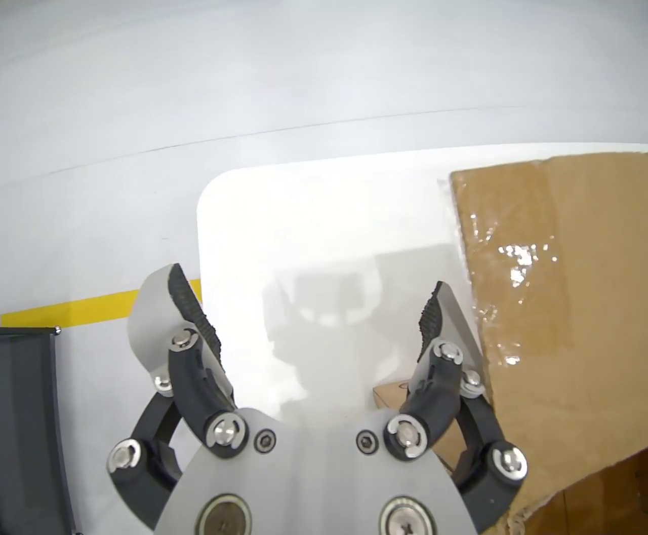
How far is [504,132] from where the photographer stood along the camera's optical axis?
1087mm

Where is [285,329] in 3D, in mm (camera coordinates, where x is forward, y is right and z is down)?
(240, -29, 55)

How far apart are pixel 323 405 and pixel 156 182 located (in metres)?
1.15

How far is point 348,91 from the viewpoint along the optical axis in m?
1.10

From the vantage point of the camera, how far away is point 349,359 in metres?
0.24

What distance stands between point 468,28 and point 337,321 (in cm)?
194.9

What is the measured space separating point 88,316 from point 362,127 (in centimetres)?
137.3

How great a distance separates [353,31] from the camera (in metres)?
1.19

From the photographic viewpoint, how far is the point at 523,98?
1147 millimetres

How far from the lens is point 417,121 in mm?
1076

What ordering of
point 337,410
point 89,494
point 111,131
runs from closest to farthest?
point 337,410 → point 89,494 → point 111,131

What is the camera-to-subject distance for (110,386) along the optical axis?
33.13 inches

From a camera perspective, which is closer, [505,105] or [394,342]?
[394,342]

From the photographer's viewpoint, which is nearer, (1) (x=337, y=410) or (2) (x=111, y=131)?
(1) (x=337, y=410)

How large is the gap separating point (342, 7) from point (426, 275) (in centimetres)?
174.7

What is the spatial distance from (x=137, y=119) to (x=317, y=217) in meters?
1.31

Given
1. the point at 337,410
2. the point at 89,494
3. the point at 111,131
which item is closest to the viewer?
the point at 337,410

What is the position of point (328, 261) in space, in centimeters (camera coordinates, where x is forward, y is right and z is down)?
(25.7, 1.4, -1.3)

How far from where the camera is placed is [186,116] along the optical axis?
3.482 feet

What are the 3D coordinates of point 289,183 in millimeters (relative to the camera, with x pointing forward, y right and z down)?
(273, -29, -102)

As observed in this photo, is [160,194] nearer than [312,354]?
No

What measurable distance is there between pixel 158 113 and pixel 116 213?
50.4cm

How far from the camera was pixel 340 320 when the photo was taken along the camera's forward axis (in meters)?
0.24
